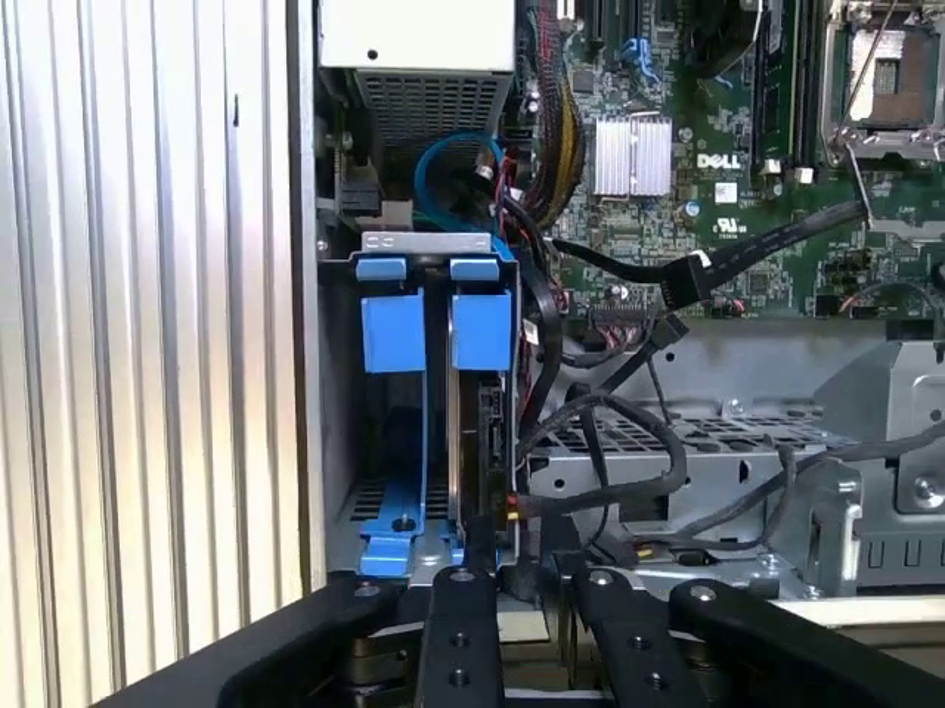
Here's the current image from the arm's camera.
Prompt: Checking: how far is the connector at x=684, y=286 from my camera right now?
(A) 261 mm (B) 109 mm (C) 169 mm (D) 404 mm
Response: C

